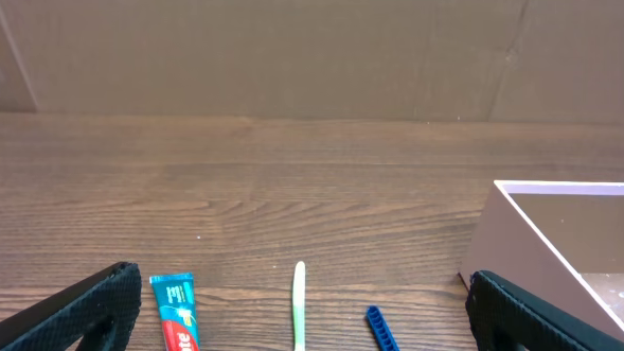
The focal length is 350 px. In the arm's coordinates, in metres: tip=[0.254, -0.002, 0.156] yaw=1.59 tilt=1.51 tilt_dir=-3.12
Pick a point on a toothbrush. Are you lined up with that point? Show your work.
Toothbrush: at (300, 270)
Where the gripper would land if lowered vertically: below the image
Error right in the image ≈ 0.006 m
Error up in the image ≈ 0.151 m
Image right, in the arm's axes = (cos(yaw), sin(yaw)) = (cos(1.59), sin(1.59)) = (-0.019, 1.000)
Image up, in the arm's axes = (-sin(yaw), cos(yaw)) = (-1.000, -0.019)
Move = error right × image right + error up × image up = 0.006 × (-0.019, 1.000) + 0.151 × (-1.000, -0.019) = (-0.151, 0.003) m
New position = tip + move = (0.254, -0.002) + (-0.151, 0.003) = (0.103, 0.001) m
Distance to move = √((-0.151)² + 0.003²) = 0.151 m
Lined up (within 0.02 m)? 0.151 ≥ 0.02, so no
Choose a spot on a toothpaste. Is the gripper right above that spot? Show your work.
Toothpaste: at (173, 286)
Where the gripper would land if lowered vertically: below the image
Error right in the image ≈ -0.098 m
Error up in the image ≈ 0.125 m
Image right, in the arm's axes = (cos(yaw), sin(yaw)) = (cos(1.59), sin(1.59)) = (-0.019, 1.000)
Image up, in the arm's axes = (-sin(yaw), cos(yaw)) = (-1.000, -0.019)
Move = error right × image right + error up × image up = -0.098 × (-0.019, 1.000) + 0.125 × (-1.000, -0.019) = (-0.123, -0.100) m
New position = tip + move = (0.254, -0.002) + (-0.123, -0.100) = (0.131, -0.102) m
Distance to move = √((-0.123)² + (-0.100)²) = 0.159 m
Lined up (within 0.02 m)? 0.159 ≥ 0.02, so no
